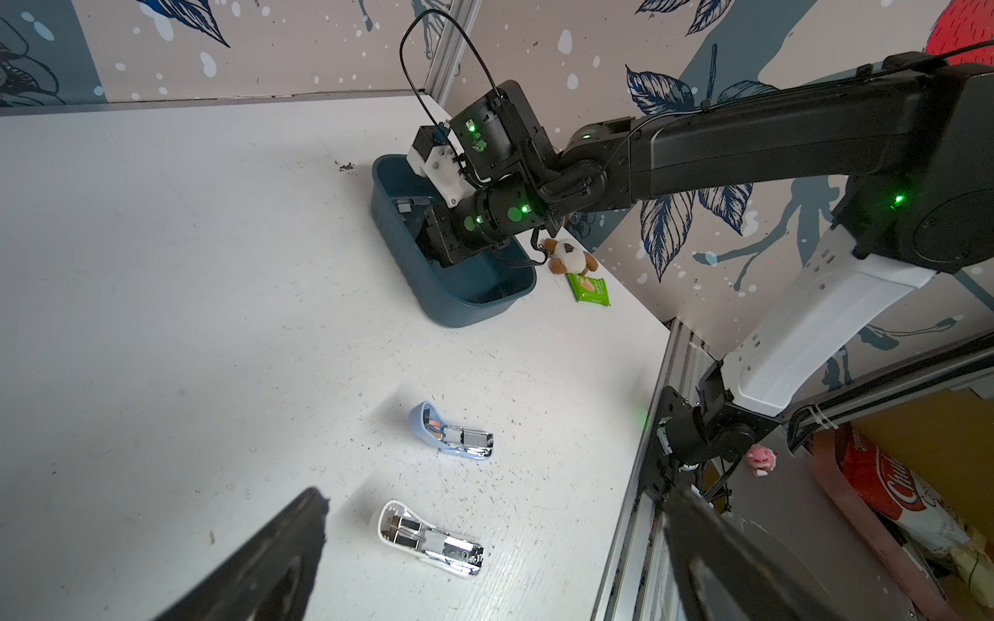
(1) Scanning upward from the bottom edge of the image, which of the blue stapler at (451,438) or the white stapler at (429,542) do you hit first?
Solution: The white stapler.
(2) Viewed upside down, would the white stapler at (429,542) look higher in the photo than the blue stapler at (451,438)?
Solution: Yes.
